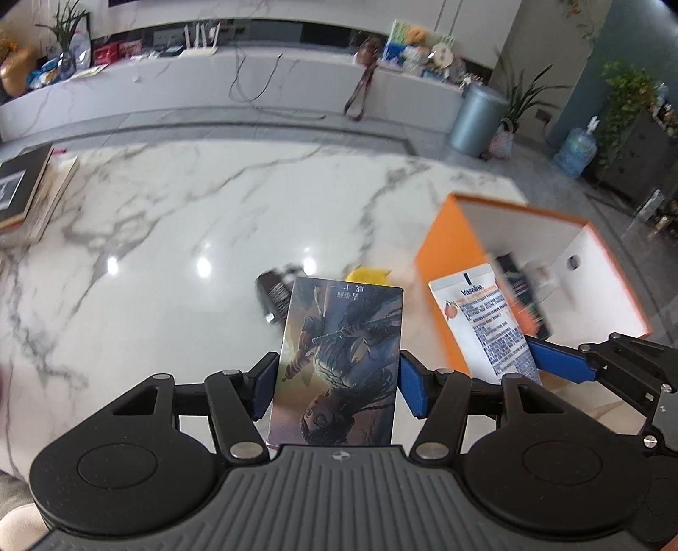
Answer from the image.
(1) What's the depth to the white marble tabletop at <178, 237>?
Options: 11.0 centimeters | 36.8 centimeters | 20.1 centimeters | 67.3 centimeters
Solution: 36.8 centimeters
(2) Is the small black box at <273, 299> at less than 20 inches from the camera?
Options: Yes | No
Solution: Yes
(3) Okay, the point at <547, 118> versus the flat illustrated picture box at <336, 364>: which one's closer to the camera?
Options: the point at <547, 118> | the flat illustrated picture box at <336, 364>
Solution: the flat illustrated picture box at <336, 364>
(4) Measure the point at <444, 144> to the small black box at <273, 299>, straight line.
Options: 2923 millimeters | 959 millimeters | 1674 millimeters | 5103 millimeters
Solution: 1674 millimeters
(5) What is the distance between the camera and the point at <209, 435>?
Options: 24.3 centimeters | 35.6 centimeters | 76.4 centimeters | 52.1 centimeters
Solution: 24.3 centimeters
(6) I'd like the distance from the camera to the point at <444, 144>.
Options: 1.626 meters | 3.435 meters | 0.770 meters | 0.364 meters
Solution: 1.626 meters
